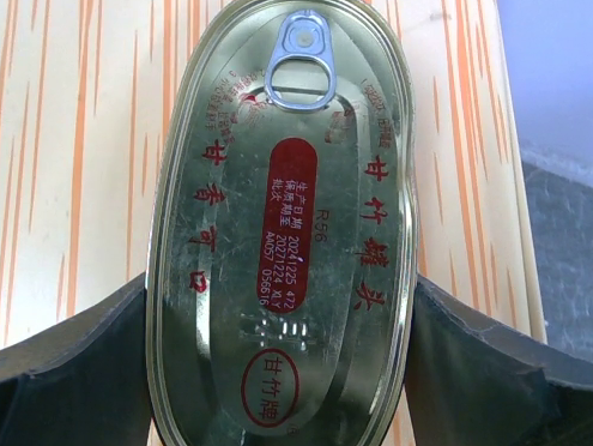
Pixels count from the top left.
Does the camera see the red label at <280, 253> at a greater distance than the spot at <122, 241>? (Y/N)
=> N
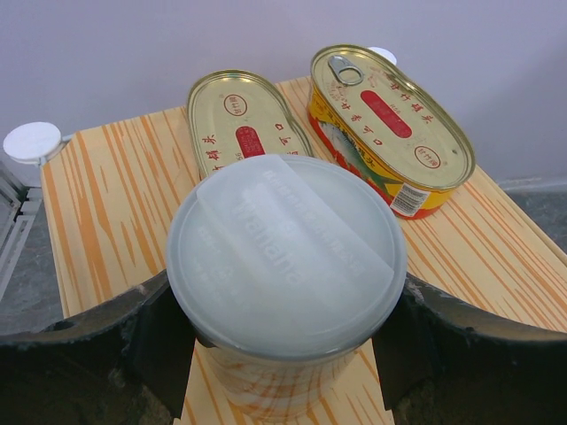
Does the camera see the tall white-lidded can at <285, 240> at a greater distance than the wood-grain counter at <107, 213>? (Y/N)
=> N
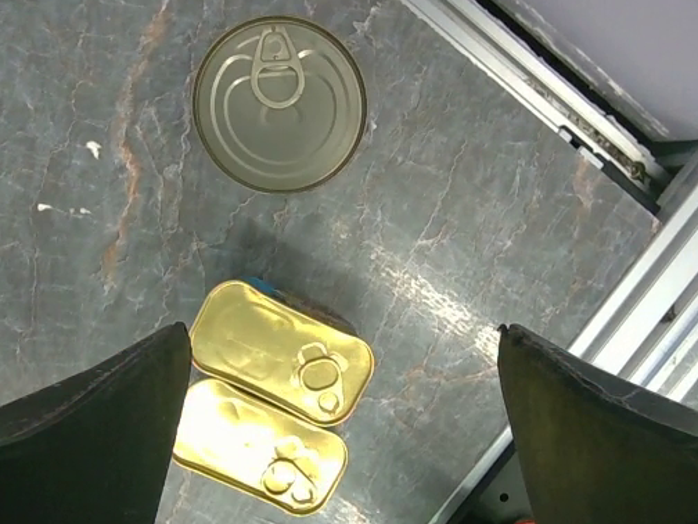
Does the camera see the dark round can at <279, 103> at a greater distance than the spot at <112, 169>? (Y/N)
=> N
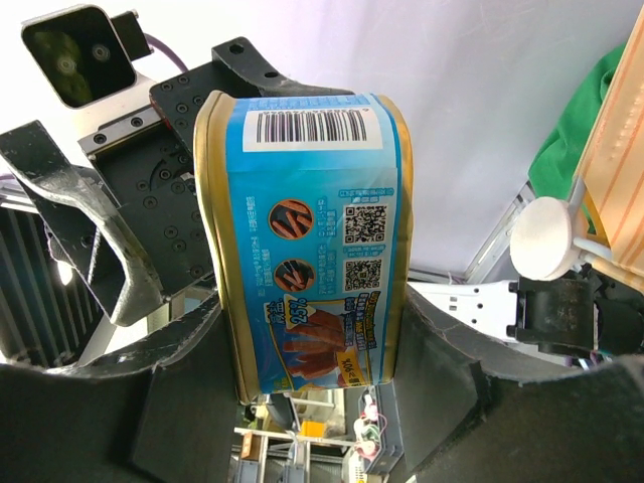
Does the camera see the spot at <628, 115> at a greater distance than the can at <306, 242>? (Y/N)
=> Y
